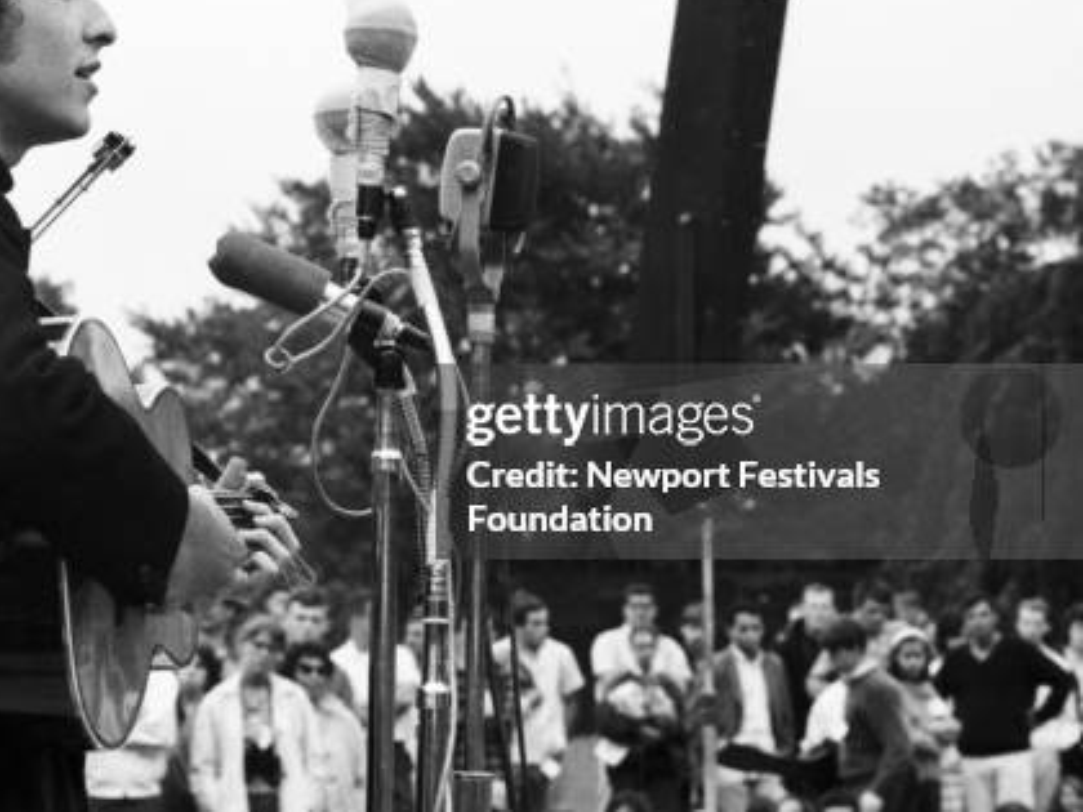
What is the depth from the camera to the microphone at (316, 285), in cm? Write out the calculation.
Edges: (215, 246), (430, 351)
True size across the view: about 41.7 cm
Size in pixels = sqrt((430 - 215)^2 + (351 - 246)^2) = 239 px
Focal length: about 2590 px
Depth = focal length * true size / size in pixels = 2590 * 41.7 / 239 = 451.9 cm
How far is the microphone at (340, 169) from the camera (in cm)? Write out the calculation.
Edges: (334, 84), (345, 278)
True size across the view: about 36.7 cm
Size in pixels = sqrt((345 - 334)^2 + (278 - 84)^2) = 194 px
Depth = focal length * true size / size in pixels = 2590 * 36.7 / 194 = 490.0 cm
